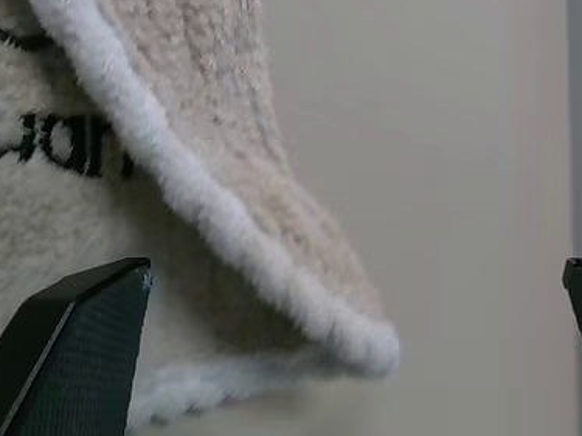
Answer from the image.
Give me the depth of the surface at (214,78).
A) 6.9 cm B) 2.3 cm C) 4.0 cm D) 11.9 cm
D)
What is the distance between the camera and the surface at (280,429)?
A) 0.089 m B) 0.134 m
B)
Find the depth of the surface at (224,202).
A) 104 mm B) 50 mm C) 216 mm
A)
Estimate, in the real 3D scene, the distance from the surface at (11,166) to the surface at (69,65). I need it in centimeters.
1.9 cm
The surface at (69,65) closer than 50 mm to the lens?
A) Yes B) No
B)
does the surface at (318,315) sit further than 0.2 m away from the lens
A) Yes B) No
B)
